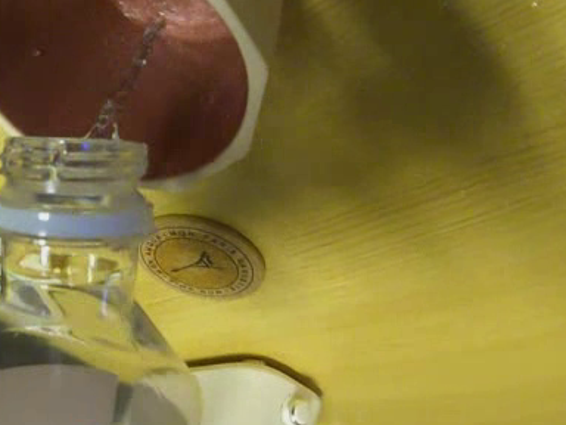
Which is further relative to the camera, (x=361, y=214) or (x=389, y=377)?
(x=389, y=377)

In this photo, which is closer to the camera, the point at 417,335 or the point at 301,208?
the point at 301,208

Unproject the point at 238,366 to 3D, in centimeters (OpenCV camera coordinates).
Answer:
(-3.2, 15.0, 40.1)

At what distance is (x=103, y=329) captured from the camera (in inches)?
3.26

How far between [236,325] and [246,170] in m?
0.195

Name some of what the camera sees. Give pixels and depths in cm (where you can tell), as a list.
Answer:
- round coaster [202,258]: 32.3 cm
- round wooden table [506,201]

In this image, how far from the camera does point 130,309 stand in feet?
0.296

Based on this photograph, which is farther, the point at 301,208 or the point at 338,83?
the point at 301,208

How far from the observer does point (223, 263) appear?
32.4 centimetres

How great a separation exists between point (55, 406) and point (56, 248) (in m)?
0.033

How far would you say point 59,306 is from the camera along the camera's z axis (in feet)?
0.261

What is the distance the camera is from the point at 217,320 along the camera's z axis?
404mm

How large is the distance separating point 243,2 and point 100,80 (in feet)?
0.277

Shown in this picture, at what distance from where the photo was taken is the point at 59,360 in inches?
2.96

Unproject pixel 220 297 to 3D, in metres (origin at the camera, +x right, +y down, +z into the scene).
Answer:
(-0.047, 0.074, 0.363)

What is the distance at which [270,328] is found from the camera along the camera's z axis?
40.4 centimetres

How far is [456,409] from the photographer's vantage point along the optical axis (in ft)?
1.579

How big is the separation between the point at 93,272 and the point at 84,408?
0.094 feet
